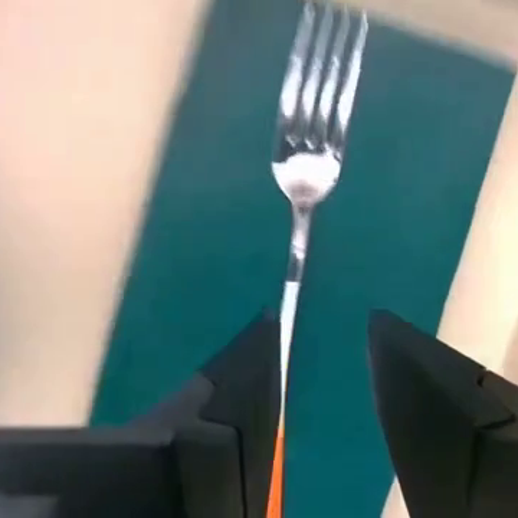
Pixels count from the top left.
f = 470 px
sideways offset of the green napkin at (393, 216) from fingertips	Right: 3 centimeters.
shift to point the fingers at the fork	Right: 1 centimeter, up: 6 centimeters.
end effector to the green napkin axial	6 centimeters.
